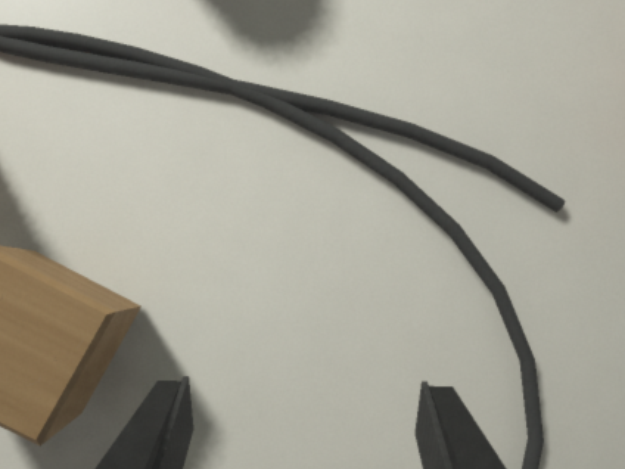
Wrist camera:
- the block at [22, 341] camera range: 12 cm.
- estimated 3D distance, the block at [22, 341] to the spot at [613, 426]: 16 cm.
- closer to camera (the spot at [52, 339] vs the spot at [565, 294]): The spot at [52, 339].
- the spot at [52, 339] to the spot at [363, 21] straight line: 12 cm.
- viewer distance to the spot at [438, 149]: 16 cm.
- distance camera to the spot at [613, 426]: 16 cm.
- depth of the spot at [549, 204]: 16 cm.
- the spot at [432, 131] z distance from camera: 16 cm.
